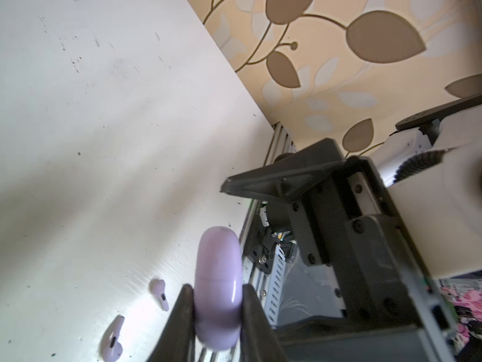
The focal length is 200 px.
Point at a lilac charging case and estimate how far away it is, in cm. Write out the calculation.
Pixel: (219, 264)
Edge pixels: (194, 288), (241, 288)
Apparent span = 241 - 194 = 47 px
Actual span ~ 1.9 cm
Distance = focal length * actual span / apparent span = 200 * 1.9 / 47 = 8.1 cm
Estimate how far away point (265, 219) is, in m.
0.380
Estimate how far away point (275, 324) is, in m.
0.340
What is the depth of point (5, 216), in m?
0.166
